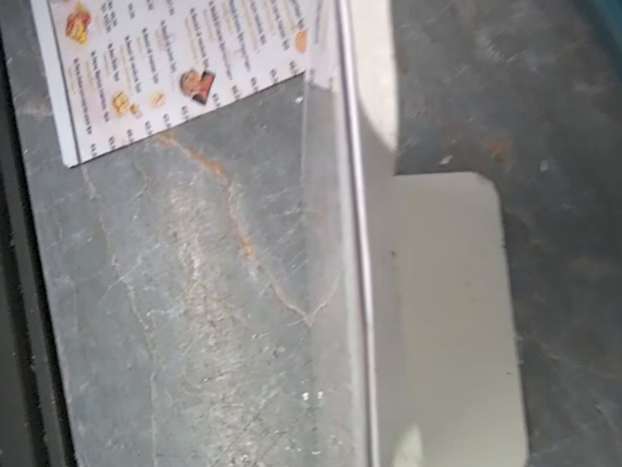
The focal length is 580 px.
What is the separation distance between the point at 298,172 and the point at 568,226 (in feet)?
0.497

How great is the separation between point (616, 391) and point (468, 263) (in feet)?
0.309

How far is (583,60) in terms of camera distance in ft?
0.983

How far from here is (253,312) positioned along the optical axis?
1.069ft

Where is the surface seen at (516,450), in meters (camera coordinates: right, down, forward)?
(0.104, 0.101, 0.276)

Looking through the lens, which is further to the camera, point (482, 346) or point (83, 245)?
point (83, 245)

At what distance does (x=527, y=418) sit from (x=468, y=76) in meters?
0.175

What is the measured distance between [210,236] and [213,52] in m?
0.105

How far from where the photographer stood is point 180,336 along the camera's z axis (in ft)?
1.099

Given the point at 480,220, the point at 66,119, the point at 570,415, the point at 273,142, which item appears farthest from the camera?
the point at 66,119

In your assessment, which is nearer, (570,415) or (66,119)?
(570,415)

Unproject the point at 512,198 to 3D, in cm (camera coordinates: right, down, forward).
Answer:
(11.0, -1.8, 29.8)

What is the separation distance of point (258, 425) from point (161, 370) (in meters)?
0.063

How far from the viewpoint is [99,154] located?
367mm

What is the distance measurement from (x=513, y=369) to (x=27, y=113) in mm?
326

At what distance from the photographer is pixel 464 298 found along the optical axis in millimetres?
296

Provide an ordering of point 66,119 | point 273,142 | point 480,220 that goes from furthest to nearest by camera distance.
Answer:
point 66,119 → point 273,142 → point 480,220

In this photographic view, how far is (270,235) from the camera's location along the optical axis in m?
0.331

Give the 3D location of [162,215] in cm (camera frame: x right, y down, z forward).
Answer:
(-8.3, -1.0, 35.1)

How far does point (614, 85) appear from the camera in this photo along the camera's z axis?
0.292m

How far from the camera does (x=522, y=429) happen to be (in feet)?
0.909

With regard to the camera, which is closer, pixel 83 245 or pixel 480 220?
pixel 480 220

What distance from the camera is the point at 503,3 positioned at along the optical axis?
31.7 centimetres
